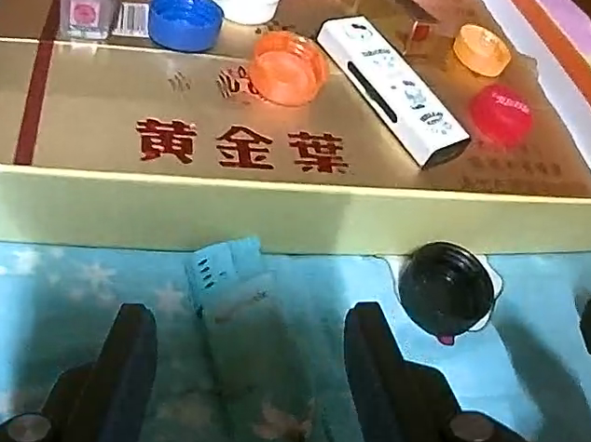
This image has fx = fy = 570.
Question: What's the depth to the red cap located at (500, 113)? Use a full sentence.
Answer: The distance between the lens and the red cap located at (500, 113) is 0.237 metres.

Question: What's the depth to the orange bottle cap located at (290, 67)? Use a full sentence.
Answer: The distance between the lens and the orange bottle cap located at (290, 67) is 0.217 metres.

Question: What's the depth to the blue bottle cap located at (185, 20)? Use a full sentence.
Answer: The distance between the lens and the blue bottle cap located at (185, 20) is 0.222 metres.

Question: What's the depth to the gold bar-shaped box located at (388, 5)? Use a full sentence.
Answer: The distance between the lens and the gold bar-shaped box located at (388, 5) is 0.262 metres.

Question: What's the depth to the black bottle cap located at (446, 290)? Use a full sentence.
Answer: The distance between the lens and the black bottle cap located at (446, 290) is 0.166 metres.

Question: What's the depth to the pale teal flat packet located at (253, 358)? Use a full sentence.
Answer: The distance between the lens and the pale teal flat packet located at (253, 358) is 0.142 metres.

